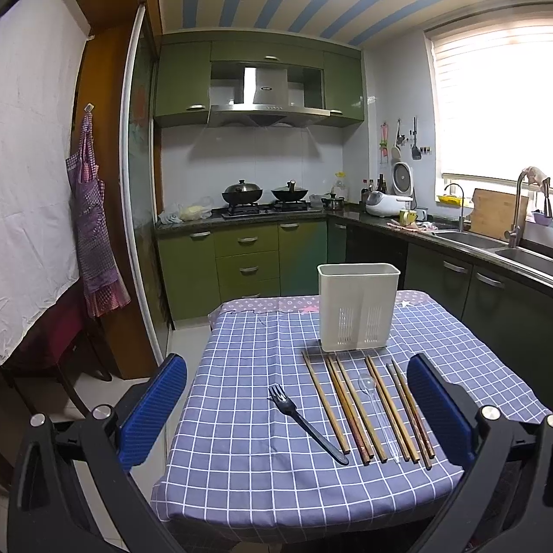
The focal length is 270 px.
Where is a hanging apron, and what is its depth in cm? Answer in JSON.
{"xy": [91, 224], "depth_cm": 92.0}
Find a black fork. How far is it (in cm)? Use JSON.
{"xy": [305, 423], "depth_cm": 33.7}
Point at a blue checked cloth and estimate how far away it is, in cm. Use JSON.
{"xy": [255, 453], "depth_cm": 28.8}
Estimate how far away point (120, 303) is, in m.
1.168
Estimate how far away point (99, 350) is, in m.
1.264
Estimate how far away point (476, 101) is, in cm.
108.9
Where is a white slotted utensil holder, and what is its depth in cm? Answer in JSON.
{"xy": [358, 306], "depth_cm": 46.5}
